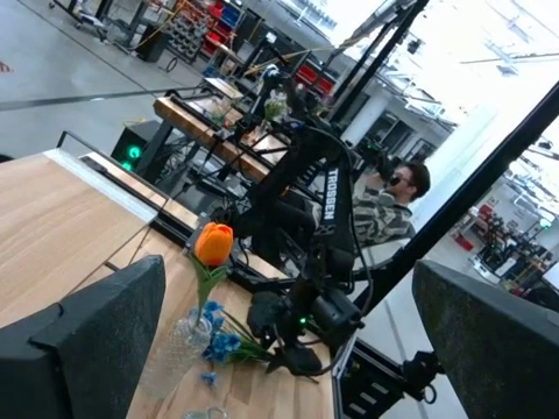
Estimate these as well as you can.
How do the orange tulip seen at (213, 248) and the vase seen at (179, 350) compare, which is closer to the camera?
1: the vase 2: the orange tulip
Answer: 2: the orange tulip
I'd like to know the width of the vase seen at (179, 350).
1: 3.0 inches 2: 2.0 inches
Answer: 2: 2.0 inches
